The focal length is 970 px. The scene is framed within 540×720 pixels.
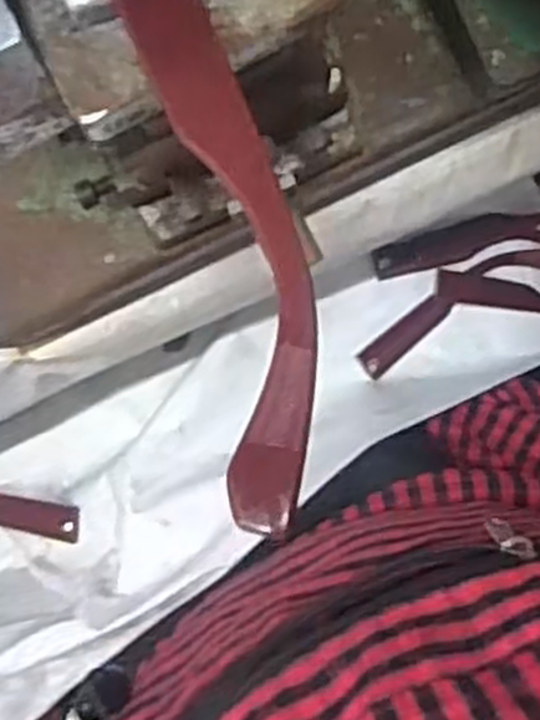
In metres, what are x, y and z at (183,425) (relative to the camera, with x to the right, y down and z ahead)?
(-0.045, 0.034, 0.517)

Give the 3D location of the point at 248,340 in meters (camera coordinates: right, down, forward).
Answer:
(-0.011, -0.011, 0.542)

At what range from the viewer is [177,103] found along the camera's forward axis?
0.702ft

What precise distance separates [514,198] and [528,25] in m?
0.30

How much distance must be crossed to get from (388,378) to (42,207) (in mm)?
249

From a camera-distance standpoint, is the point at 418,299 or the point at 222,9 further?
the point at 418,299

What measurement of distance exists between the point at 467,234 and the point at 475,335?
65 mm

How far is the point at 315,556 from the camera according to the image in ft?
1.25

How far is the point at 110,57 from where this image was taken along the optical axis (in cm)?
23.1

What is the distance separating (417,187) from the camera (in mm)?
429

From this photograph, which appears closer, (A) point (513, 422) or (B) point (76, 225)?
(B) point (76, 225)

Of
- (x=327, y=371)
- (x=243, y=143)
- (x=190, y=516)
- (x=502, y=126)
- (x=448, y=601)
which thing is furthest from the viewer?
(x=327, y=371)

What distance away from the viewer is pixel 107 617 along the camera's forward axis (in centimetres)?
46.2

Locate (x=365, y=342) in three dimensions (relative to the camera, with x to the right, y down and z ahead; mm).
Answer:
(56, -10, 565)

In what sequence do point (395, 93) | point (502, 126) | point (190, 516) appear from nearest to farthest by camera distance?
point (395, 93) < point (502, 126) < point (190, 516)

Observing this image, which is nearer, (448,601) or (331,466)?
(448,601)

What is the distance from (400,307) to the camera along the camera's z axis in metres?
0.57

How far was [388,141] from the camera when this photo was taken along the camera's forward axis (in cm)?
37.8

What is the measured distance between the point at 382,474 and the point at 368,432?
0.04 metres

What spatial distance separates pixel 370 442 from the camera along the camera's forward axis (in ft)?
1.64

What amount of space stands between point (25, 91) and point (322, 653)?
18.0 cm

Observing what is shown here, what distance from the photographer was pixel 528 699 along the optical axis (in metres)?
0.25

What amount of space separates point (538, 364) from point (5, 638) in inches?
13.25
